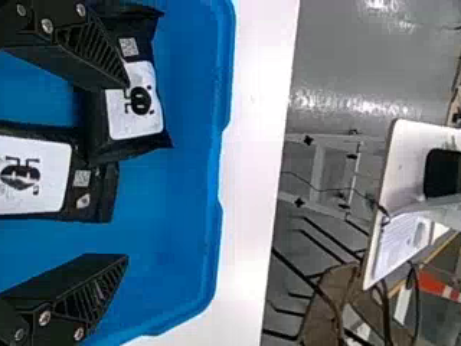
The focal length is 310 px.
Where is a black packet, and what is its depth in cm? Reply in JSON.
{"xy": [39, 180], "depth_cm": 23.7}
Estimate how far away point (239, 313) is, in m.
0.52
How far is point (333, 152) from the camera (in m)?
2.13
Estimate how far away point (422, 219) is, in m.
1.39
